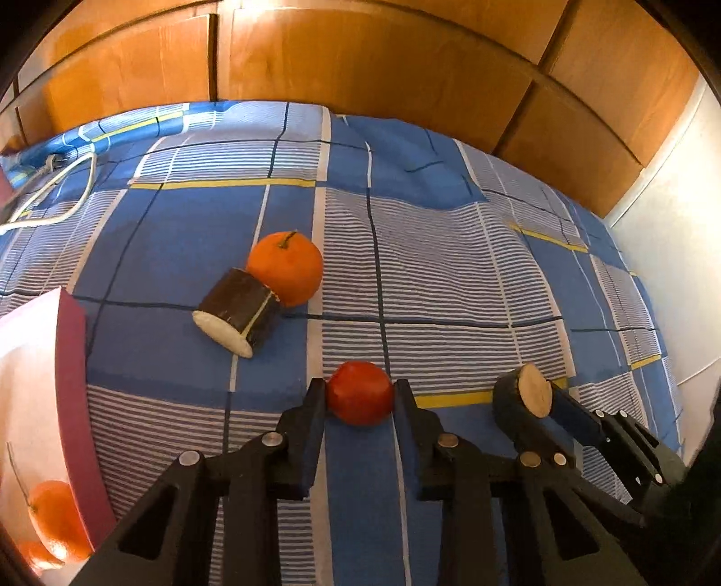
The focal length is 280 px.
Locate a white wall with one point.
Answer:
[676,248]

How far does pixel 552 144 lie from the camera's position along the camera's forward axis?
29.3 centimetres

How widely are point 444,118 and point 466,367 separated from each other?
0.32m

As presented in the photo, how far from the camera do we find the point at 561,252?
0.24 m

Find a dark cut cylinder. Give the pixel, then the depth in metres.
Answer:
(239, 310), 0.107 metres

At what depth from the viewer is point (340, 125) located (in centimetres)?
22.1

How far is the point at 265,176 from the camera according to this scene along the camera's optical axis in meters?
0.19

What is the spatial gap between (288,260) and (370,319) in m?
0.06

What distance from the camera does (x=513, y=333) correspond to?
0.17 meters

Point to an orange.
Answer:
(56,518)

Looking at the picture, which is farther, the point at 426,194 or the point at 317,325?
the point at 426,194

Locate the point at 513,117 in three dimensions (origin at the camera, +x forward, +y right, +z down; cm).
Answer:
(26.8, 21.8, -27.4)

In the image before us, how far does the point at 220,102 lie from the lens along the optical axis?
0.743ft

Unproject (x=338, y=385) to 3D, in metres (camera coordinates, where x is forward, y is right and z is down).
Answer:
(0.114, -0.008, 0.030)

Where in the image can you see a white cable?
[55, 220]

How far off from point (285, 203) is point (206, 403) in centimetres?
14.0

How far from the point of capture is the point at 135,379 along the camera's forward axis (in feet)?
0.34

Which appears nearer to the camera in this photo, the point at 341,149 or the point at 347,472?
the point at 347,472

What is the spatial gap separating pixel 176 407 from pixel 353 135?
254mm

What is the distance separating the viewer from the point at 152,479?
0.08 metres

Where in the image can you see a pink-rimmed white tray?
(71,382)

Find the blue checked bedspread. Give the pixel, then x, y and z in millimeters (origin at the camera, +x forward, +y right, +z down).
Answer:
(428, 288), at (171, 44, -16)

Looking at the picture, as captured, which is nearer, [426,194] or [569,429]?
[569,429]
